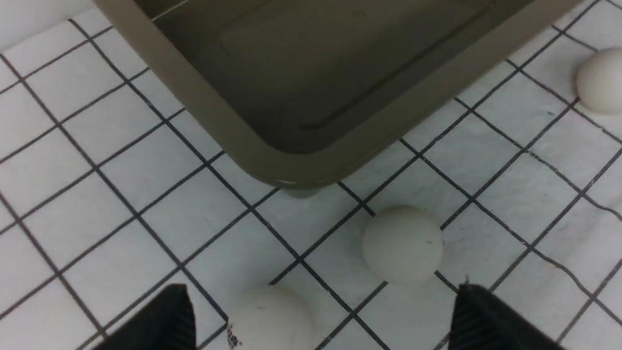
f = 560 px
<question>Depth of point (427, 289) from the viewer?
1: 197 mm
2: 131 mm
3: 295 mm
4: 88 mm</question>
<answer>3: 295 mm</answer>
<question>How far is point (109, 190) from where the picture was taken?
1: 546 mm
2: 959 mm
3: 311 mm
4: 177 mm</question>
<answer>3: 311 mm</answer>
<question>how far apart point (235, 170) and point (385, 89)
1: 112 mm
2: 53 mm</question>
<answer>1: 112 mm</answer>
